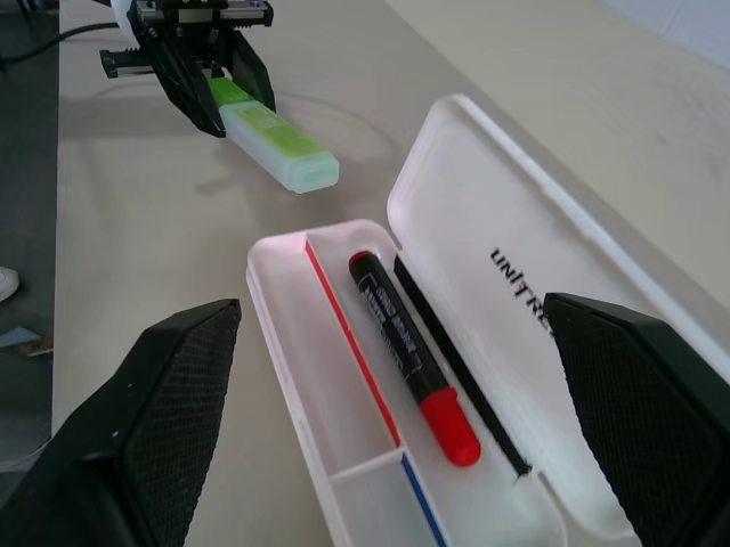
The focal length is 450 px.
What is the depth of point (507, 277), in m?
0.22
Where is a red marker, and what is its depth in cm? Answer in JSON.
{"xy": [435, 396], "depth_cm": 21.4}
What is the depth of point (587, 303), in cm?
8.8
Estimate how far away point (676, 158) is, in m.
0.48
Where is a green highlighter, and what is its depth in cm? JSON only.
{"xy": [292, 158], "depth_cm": 24.6}
